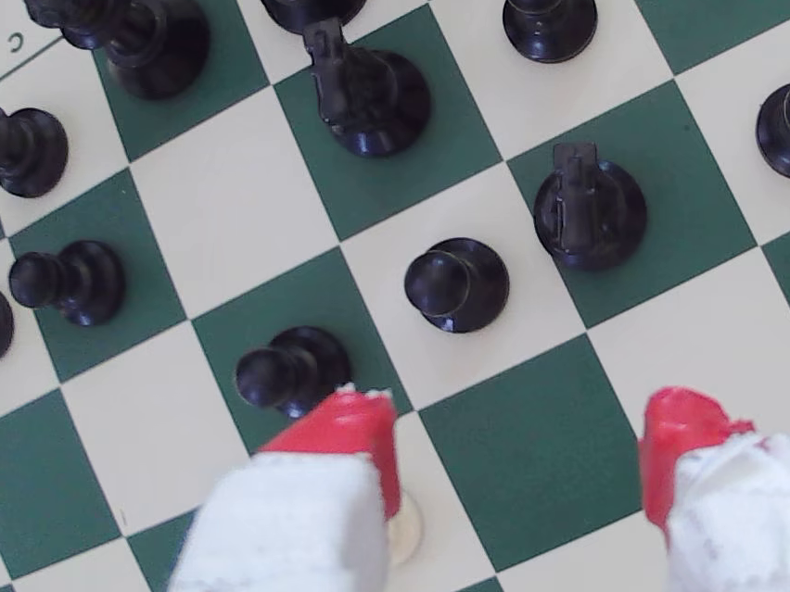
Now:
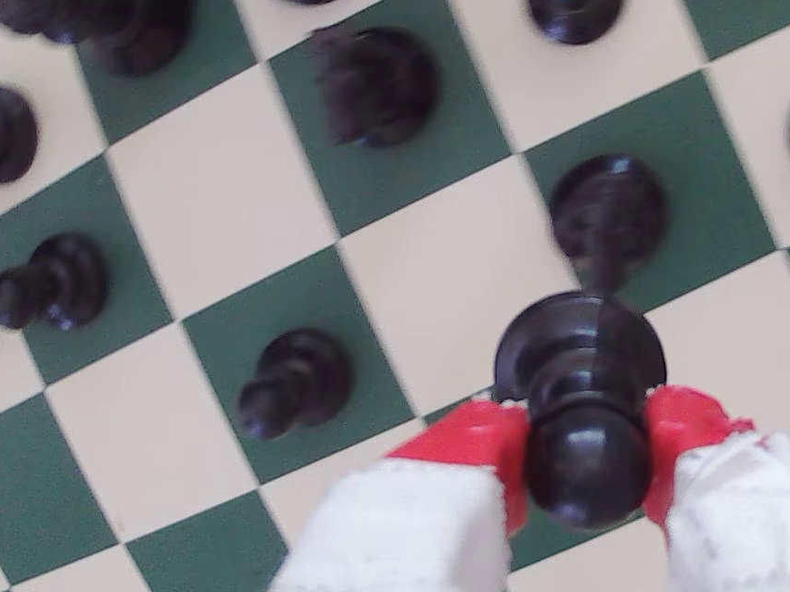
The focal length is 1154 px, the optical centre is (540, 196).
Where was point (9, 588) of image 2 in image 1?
[11, 582]
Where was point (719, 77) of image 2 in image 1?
[686, 87]
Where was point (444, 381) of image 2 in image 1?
[438, 375]
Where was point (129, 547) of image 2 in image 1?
[130, 540]
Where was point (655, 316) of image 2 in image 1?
[637, 312]
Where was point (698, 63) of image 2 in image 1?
[667, 75]
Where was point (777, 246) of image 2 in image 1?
[755, 244]
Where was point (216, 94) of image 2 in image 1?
[229, 115]
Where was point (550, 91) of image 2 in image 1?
[532, 104]
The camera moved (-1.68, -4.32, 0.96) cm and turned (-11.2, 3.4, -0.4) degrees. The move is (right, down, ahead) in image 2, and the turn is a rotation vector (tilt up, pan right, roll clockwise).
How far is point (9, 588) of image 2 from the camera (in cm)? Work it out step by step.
Match in image 1: (11, 582)
Lens distortion: too large to triangulate
Depth ≈ 22.6 cm
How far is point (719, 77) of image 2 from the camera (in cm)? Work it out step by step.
Match in image 1: (686, 87)
Lens distortion: small
Without the rotation = (686, 87) rotated by (11.2, -3.4, 0.4) degrees = (623, -146)
Disparity in y = -146 - 77 = -223 px
Pixels from centre = -146 - 196 = -342 px
Depth = (focal length × move down - pixels from centre × move ahead) / disparity = (1154 × (-4.32) - (-342) × 0.96) / (-223) = (-4985.28 - (-328.32)) / (-223) = -4656.96 / (-223) = 20.9 cm
